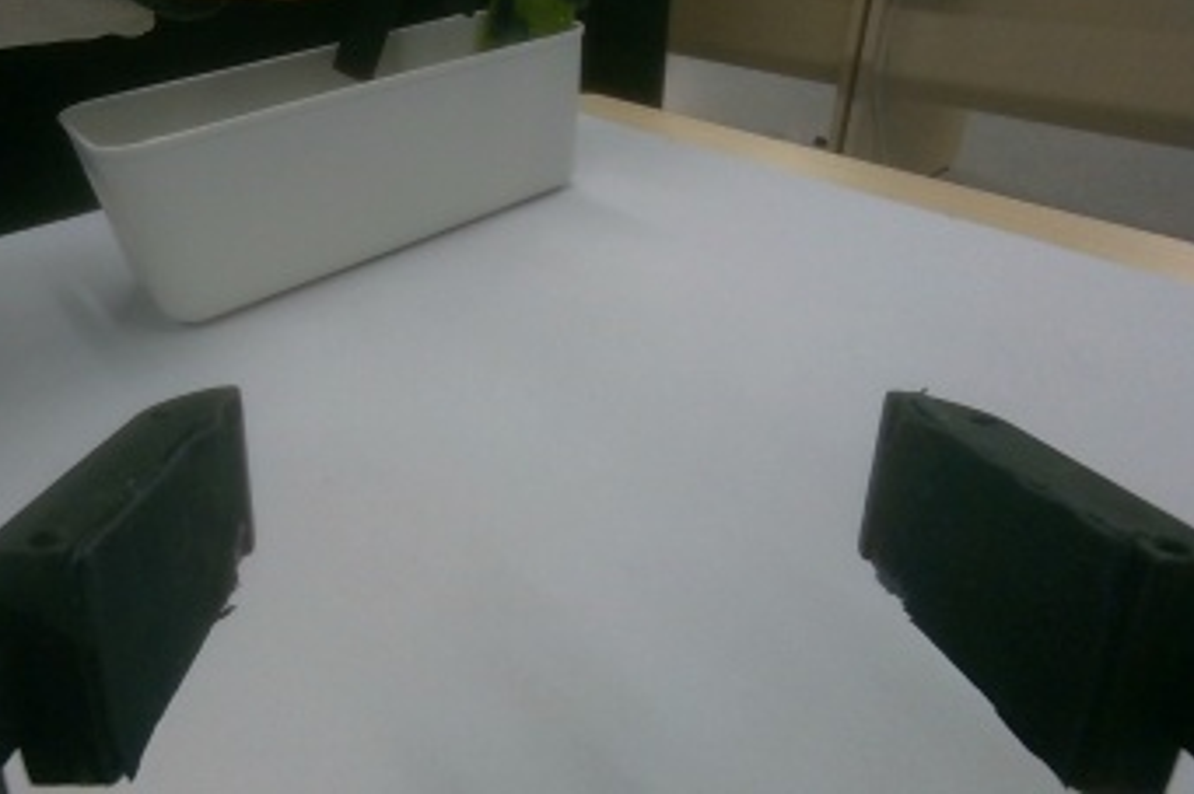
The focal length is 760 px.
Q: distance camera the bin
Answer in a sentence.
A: The bin sits about 14.7 in away.
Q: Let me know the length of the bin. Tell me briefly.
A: Probably 10.1 in.
